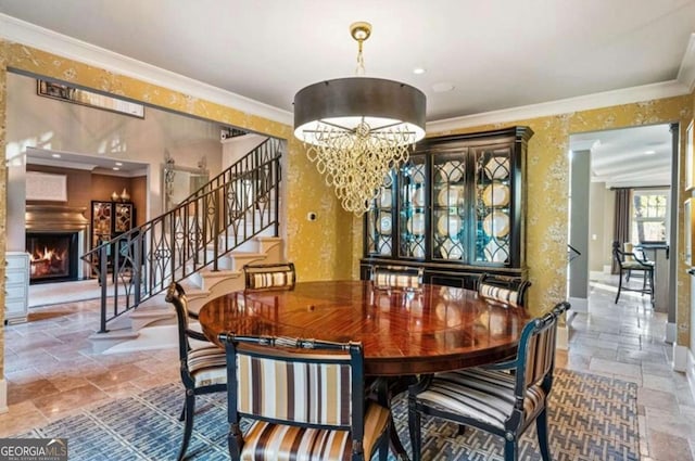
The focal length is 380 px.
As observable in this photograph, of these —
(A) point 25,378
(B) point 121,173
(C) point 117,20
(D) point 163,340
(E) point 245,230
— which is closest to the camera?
(C) point 117,20

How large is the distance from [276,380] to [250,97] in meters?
3.22

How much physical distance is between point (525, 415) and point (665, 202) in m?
11.3

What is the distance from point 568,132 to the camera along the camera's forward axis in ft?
12.6

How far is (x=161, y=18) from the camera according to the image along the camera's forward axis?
235cm

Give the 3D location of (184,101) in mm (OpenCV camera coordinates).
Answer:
(-1465, -1158, 3396)

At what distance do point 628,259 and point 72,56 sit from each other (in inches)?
447

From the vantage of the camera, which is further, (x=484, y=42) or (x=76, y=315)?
(x=76, y=315)

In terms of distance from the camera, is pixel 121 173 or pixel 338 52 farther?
pixel 121 173

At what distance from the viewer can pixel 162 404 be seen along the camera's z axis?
8.67 ft

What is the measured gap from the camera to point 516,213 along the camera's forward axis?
3.77 metres

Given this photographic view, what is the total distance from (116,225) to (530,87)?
8.81 meters

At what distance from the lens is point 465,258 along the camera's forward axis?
4.07 m

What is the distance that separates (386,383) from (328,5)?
2.12 metres

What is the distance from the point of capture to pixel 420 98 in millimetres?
2129

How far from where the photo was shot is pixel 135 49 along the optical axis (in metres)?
2.78

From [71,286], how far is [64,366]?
4.70 meters

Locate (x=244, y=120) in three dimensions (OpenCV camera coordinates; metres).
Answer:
(-1.07, -1.14, 3.94)

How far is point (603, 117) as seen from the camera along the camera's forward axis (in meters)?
3.66

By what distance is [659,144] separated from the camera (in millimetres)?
5734

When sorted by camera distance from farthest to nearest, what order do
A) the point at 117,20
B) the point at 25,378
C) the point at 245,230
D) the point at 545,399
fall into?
1. the point at 245,230
2. the point at 25,378
3. the point at 117,20
4. the point at 545,399

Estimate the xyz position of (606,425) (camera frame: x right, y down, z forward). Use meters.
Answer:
(1.62, 1.22, 2.37)
